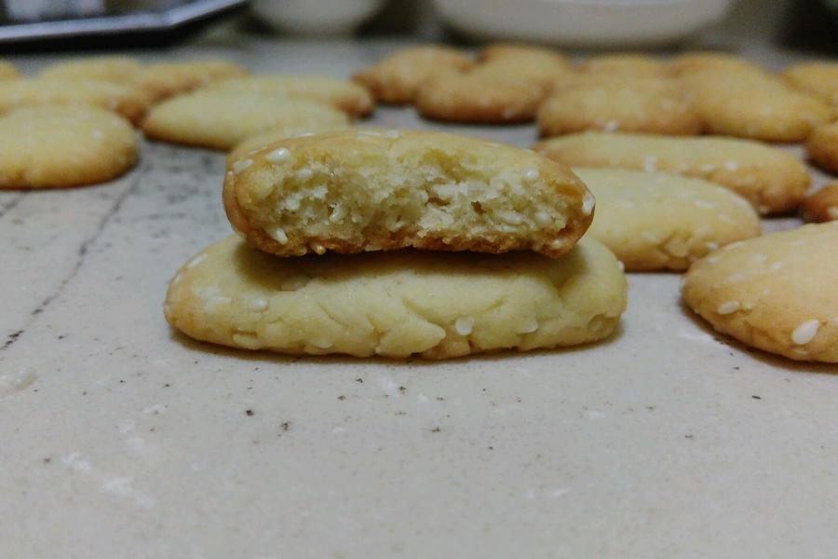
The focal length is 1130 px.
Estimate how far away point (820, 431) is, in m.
0.148
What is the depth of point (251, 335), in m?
0.158
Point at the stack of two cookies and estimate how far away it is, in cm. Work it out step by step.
Location: (399, 250)
Edges: (172, 279), (604, 250)
Size in pixels = √((604 - 172)² + (279 - 250)²) = 433 px
True size ≈ 6.0 cm
Distance from the camera = focal length × true size / size in pixels = 1130 × 6.0 / 433 = 15.7 cm
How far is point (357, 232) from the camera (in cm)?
15.8
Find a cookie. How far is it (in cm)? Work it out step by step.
Location: (395, 300)
Edges: (168, 300), (622, 300)
Size in pixels = 622 - 168 = 454 px
True size ≈ 6.4 cm
Distance from the camera = focal length × true size / size in pixels = 1130 × 6.4 / 454 = 15.9 cm
